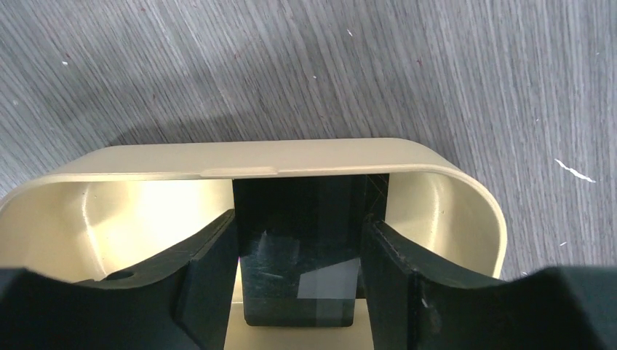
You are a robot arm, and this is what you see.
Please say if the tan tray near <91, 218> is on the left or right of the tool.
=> Left.
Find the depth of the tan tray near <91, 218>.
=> 15.6 cm.
